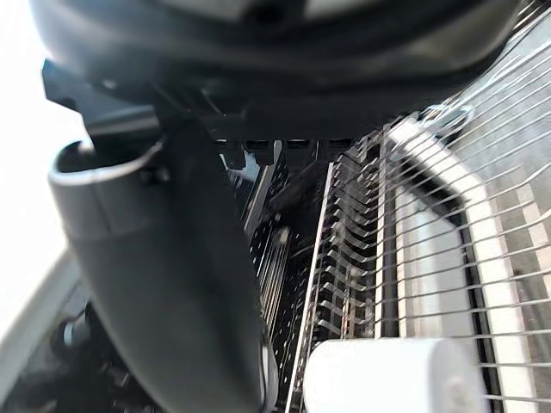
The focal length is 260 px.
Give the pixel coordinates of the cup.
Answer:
[387,373]

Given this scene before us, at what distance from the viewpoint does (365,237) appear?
388 millimetres

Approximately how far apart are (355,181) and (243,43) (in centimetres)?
40.5

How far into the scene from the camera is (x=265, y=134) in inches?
3.06

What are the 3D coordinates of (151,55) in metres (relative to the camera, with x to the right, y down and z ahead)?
(-0.023, -0.028, 0.048)

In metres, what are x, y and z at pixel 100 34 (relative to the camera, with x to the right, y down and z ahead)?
(-0.032, -0.031, 0.047)

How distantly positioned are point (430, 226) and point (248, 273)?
51.8cm

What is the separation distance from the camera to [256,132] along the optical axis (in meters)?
0.08

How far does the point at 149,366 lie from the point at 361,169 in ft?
1.44

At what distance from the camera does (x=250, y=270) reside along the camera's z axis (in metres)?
0.07

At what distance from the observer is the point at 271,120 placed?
0.226ft

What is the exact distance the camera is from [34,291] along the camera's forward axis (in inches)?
6.39

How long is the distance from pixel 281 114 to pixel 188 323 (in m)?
0.06

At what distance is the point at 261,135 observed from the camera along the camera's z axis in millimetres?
78

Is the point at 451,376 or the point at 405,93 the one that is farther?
the point at 451,376

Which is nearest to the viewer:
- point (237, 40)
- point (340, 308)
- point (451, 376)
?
point (237, 40)

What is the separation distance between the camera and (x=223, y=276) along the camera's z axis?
6.6 cm

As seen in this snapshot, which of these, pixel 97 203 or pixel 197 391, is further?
pixel 197 391
